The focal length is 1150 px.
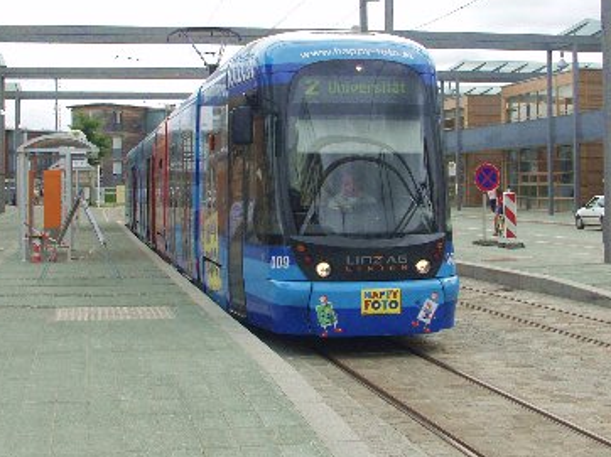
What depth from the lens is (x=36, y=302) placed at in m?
14.7

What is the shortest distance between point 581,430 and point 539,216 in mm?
49564

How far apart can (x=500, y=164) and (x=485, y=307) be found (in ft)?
180

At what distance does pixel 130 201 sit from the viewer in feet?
132

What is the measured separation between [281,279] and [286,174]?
1043 millimetres

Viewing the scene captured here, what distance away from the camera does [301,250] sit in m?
11.1

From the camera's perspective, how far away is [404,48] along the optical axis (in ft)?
39.5

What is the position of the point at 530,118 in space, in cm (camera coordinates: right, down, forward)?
(1218, -593, 6198)

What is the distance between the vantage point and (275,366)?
9.09 metres

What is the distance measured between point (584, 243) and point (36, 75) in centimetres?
3155

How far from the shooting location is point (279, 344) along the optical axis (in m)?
12.6

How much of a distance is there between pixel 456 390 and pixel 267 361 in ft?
5.36

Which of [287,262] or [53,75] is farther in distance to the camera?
[53,75]

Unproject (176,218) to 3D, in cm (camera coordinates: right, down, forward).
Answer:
(-218, -17, 1940)

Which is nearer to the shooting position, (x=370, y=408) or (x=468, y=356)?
(x=370, y=408)

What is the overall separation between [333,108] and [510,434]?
455cm

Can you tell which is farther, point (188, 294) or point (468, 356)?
point (188, 294)

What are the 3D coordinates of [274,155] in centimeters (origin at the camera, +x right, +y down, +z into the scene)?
(-31, -72, 1141)

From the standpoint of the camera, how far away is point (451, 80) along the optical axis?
5835cm

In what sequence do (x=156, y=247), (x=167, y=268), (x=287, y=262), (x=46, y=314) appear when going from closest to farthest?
(x=287, y=262), (x=46, y=314), (x=167, y=268), (x=156, y=247)

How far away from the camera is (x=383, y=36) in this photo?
40.4 feet

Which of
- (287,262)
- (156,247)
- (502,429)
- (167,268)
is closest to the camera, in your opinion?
(502,429)

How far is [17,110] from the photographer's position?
65207 mm
